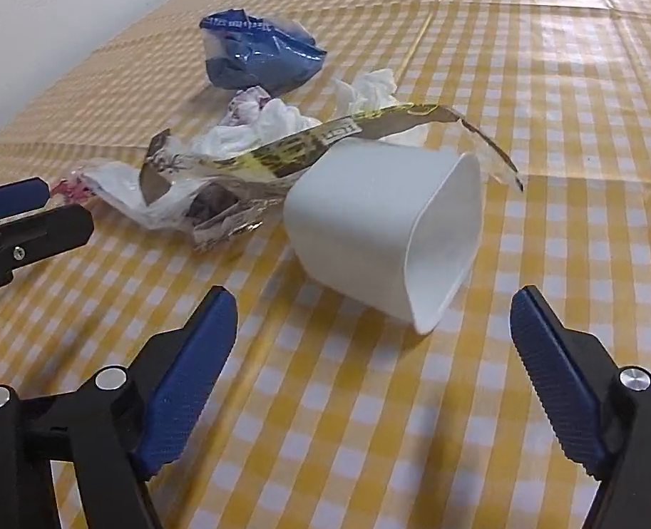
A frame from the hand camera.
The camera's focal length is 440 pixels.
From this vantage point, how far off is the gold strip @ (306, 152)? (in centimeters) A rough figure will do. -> approx. 19 centimeters
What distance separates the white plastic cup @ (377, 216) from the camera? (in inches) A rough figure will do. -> approx. 6 inches
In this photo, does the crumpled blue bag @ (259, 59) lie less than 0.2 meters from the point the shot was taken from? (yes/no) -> no
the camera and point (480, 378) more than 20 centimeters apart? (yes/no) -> no
